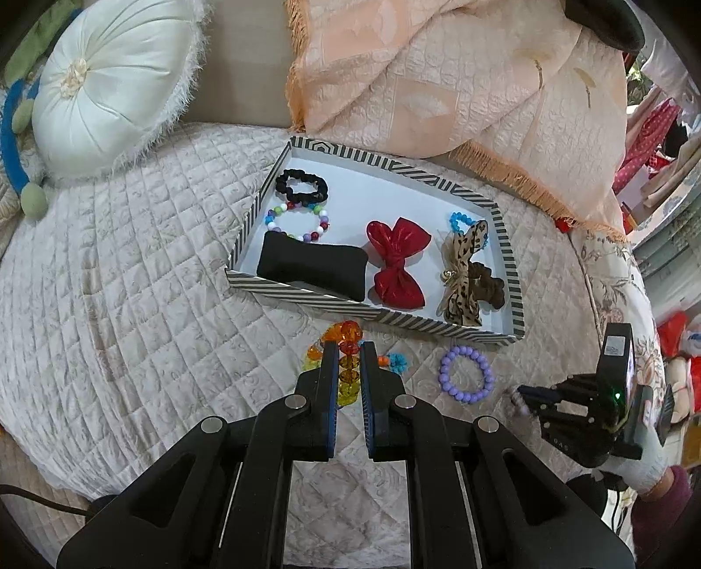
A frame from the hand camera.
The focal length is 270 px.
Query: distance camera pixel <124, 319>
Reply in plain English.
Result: In this image, the depth of pixel <124, 319> is roughly 0.208 metres.
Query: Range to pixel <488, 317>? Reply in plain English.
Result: From where the picture was taken, pixel <488, 317> is about 0.308 metres away.
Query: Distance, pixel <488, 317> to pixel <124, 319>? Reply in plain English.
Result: The actual distance between pixel <488, 317> and pixel <124, 319> is close to 0.420 metres.
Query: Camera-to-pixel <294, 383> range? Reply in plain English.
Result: Pixel <294, 383> lies at roughly 0.227 metres from the camera.
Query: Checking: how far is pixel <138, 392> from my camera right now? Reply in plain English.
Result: From where the picture was taken, pixel <138, 392> is about 0.180 metres away.
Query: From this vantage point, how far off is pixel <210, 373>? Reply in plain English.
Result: Pixel <210, 373> lies at roughly 0.210 metres from the camera.
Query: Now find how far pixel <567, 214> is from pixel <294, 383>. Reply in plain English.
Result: The direct distance between pixel <294, 383> and pixel <567, 214> works out to 0.709 metres.
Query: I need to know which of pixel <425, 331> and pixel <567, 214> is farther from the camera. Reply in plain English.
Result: Of pixel <425, 331> and pixel <567, 214>, the more remote from the camera is pixel <567, 214>.
